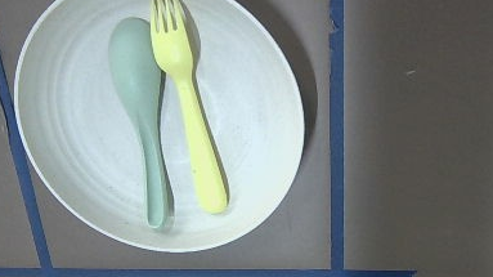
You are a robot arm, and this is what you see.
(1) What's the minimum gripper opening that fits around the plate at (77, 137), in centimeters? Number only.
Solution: 19.8
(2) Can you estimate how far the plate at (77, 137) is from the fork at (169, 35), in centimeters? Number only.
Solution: 10.9
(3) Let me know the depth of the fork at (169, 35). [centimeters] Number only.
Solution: 39.5
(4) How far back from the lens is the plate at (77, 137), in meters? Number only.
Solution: 0.438
